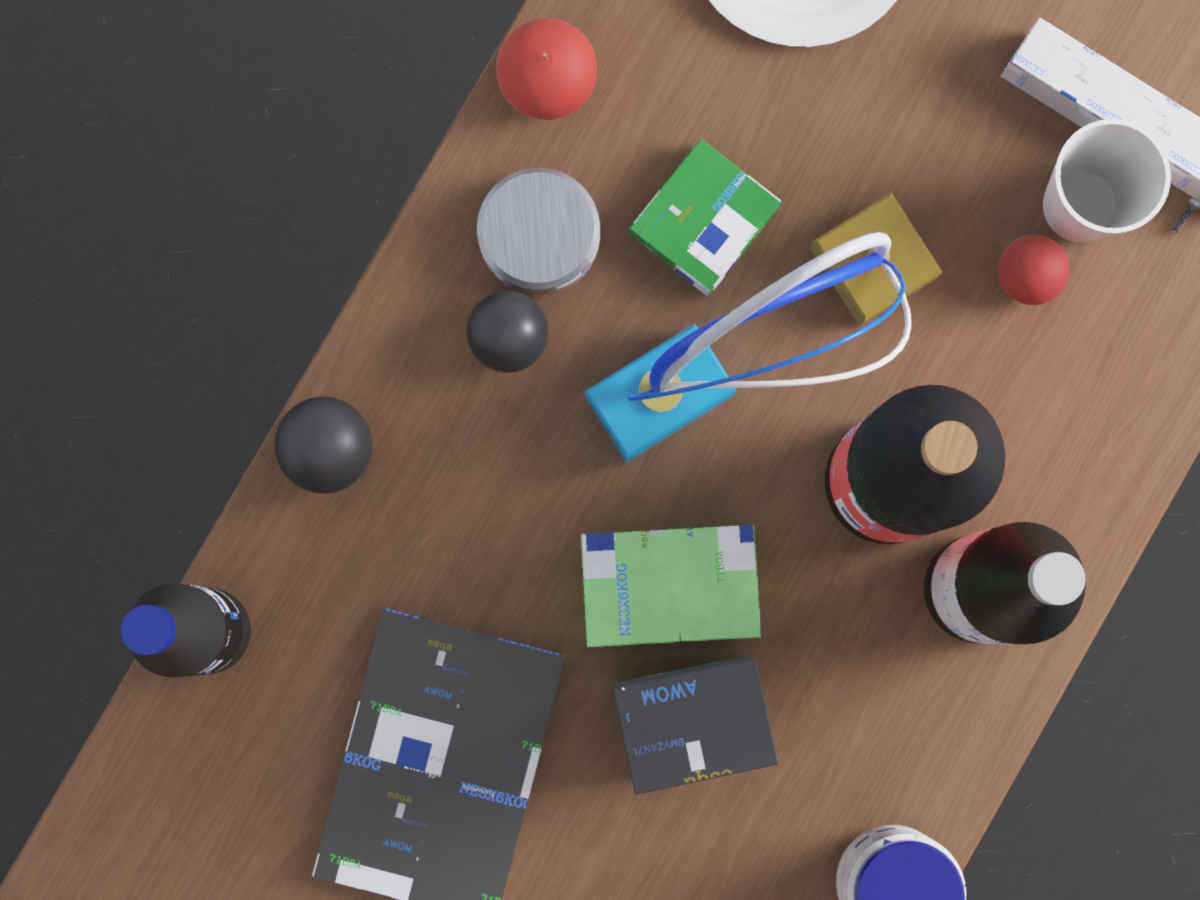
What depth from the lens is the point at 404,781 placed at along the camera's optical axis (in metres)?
1.678

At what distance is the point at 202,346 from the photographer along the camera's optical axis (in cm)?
245.7

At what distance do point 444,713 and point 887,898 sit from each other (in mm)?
328

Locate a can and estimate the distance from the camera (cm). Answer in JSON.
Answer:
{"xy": [538, 231], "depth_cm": 168.4}

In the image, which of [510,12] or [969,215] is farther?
[510,12]

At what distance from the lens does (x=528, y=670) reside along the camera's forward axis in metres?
1.684

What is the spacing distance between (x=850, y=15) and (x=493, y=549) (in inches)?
17.76

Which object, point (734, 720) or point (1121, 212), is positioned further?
point (1121, 212)

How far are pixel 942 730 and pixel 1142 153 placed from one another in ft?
1.366

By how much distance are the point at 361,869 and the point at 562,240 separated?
453mm

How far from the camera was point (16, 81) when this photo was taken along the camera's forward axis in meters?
2.478

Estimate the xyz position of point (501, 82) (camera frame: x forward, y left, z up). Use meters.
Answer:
(1.683, 0.068, 0.253)

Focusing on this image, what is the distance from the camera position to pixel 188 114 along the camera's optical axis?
8.121 feet

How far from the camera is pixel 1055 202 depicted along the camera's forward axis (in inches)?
64.60

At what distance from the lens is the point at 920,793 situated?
168.9cm

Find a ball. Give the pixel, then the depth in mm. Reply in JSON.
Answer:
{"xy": [323, 445], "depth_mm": 1641}

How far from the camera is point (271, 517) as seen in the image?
5.591ft

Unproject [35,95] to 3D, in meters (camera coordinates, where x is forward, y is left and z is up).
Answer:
(2.477, 0.572, 0.359)

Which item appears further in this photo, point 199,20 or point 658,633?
point 199,20
